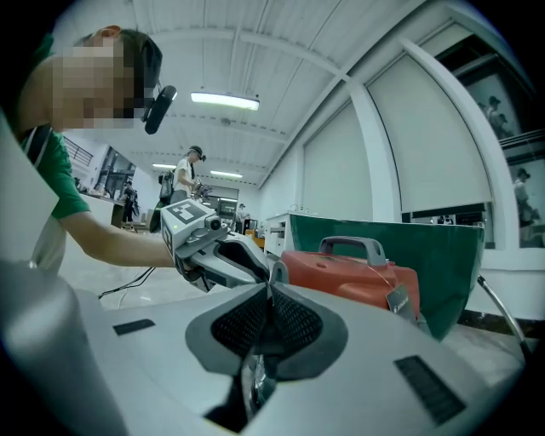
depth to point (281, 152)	11 ft
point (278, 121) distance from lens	8 ft
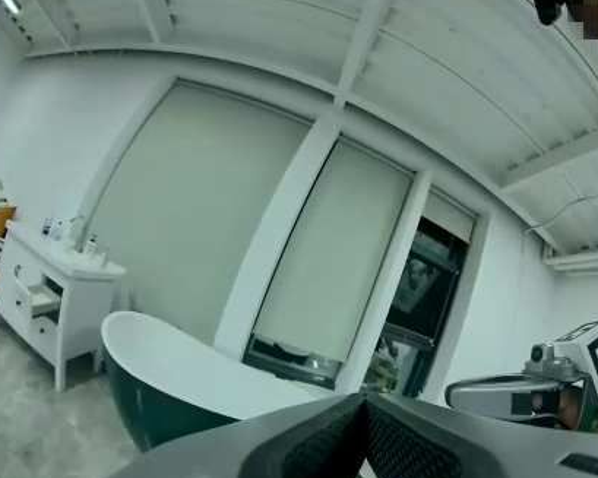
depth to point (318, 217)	6 ft
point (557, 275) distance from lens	5 ft
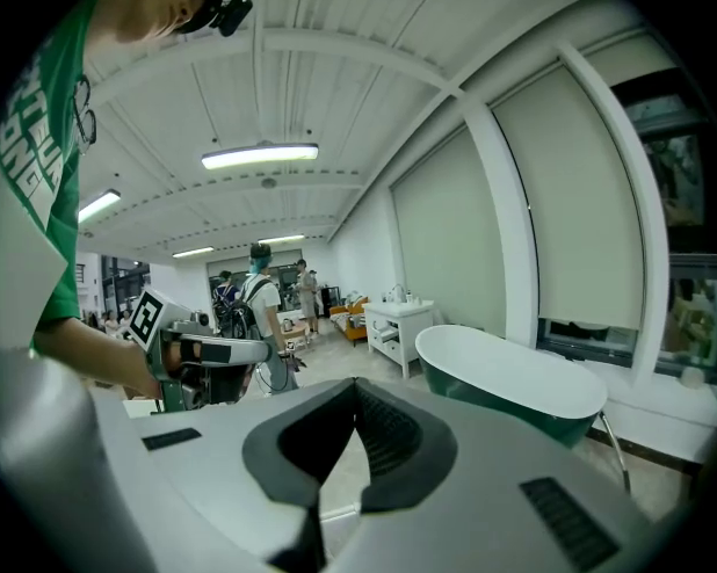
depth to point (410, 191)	7 ft
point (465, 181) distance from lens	5 ft
